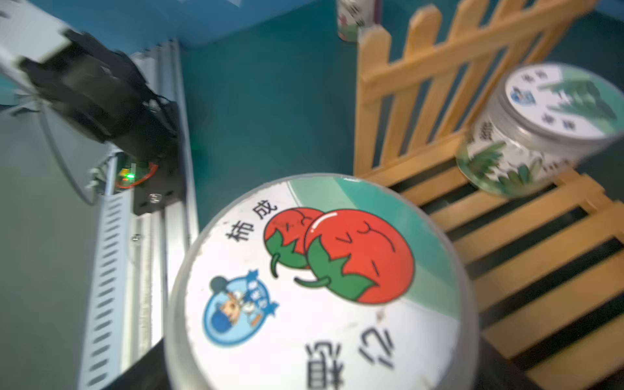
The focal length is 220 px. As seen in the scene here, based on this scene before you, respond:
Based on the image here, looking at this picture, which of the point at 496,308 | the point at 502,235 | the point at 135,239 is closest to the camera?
the point at 496,308

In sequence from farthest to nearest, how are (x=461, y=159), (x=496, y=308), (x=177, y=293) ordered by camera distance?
(x=461, y=159) → (x=496, y=308) → (x=177, y=293)

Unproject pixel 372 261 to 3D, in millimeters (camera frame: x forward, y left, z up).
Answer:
(65, -18, -22)

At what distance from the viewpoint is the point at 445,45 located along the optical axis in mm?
153

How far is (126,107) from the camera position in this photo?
0.253 meters

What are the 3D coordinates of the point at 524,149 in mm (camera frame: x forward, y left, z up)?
(179, -175, 25)

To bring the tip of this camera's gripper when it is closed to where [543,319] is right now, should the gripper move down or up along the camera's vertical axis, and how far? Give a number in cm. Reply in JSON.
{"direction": "down", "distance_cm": 5.4}

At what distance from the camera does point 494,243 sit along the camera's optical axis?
0.210 meters

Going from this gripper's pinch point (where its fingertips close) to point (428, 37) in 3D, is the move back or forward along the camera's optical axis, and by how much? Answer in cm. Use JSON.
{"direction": "forward", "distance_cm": 4.8}

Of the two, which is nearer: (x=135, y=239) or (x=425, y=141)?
(x=425, y=141)

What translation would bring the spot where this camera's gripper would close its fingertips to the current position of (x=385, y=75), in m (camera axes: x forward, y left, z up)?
(0.057, -0.050, 0.120)

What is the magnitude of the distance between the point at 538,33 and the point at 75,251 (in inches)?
21.24

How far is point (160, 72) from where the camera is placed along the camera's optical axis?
0.455 m

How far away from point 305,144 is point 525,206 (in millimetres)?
259

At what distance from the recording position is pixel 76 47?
8.33 inches

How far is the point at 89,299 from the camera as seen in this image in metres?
0.251

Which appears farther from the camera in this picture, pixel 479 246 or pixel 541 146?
pixel 479 246

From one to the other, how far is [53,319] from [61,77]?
244mm

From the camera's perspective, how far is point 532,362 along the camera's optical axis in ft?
0.563

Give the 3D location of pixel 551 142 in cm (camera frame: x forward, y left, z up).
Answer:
(16.5, -18.2, 2.9)

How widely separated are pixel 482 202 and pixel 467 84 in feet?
0.372

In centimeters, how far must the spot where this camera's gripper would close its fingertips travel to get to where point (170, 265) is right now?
23.7

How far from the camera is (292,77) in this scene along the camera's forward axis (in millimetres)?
403

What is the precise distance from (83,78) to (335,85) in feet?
1.047

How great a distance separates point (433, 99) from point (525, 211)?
0.145 m

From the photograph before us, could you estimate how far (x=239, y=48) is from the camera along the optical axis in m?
0.478

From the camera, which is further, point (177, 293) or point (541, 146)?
point (541, 146)
